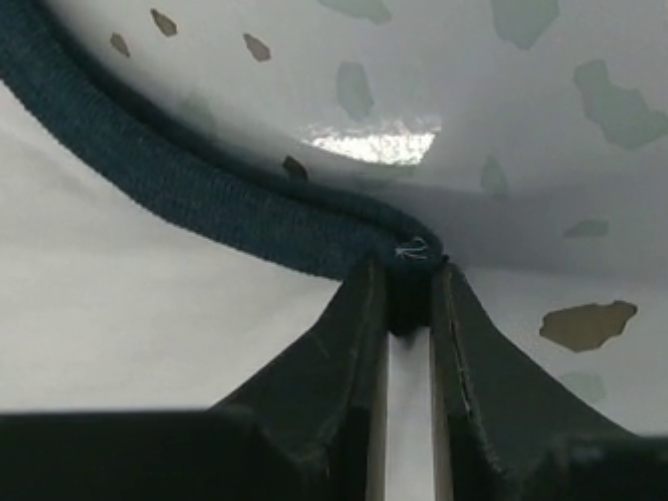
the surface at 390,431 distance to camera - 18.5 cm
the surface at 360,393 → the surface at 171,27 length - 9.4 cm
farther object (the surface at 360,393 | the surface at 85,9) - the surface at 85,9
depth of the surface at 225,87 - 15.6 cm
